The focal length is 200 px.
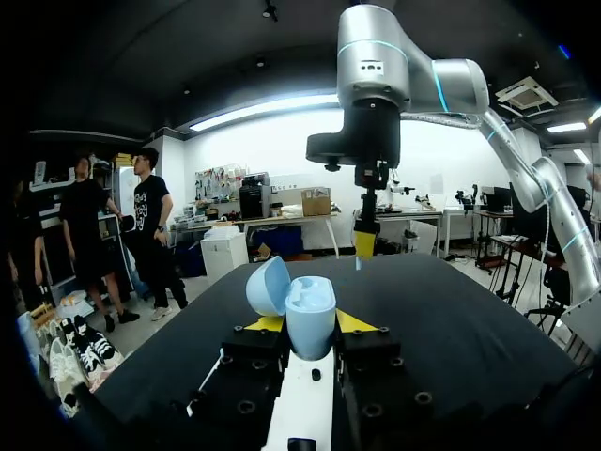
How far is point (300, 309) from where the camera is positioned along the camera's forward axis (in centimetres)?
9.1

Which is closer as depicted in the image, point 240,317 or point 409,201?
point 240,317

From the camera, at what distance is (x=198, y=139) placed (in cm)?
303.2

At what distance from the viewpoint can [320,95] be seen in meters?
2.239

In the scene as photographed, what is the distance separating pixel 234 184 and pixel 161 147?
1.663 metres

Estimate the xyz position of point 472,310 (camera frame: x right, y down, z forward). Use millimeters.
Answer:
(298, 139, 264)

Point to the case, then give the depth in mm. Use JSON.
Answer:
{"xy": [311, 318], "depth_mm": 89}

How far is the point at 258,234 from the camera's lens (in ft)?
8.863

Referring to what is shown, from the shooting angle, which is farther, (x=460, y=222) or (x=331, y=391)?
(x=460, y=222)

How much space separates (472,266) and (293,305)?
117.89 inches

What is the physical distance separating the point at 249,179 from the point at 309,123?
4.368 ft

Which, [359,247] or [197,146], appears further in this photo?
[197,146]

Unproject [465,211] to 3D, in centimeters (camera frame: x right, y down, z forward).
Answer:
(219.8, -36.0, 225.6)

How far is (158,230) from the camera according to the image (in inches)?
51.11

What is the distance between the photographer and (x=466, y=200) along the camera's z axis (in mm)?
2234

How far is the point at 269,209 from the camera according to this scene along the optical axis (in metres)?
2.738

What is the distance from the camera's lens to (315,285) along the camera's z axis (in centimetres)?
11.3

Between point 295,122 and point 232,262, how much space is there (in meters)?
2.366
